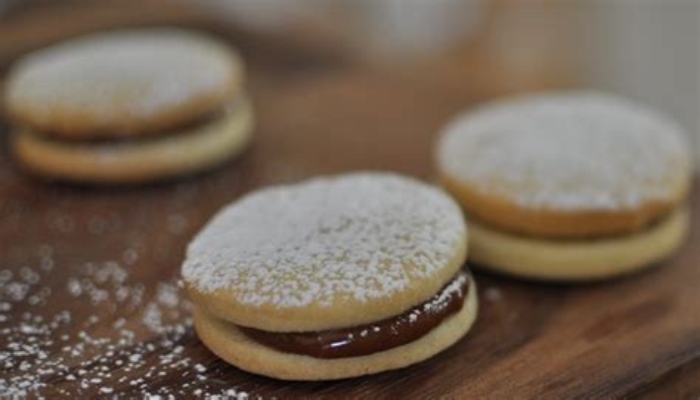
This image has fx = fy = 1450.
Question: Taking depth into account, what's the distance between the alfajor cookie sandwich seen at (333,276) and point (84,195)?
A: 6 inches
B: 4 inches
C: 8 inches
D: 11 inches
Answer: B

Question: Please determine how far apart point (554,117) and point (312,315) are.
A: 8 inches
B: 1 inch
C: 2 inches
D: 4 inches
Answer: D

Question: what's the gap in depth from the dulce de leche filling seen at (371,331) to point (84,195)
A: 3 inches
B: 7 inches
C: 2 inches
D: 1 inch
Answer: A

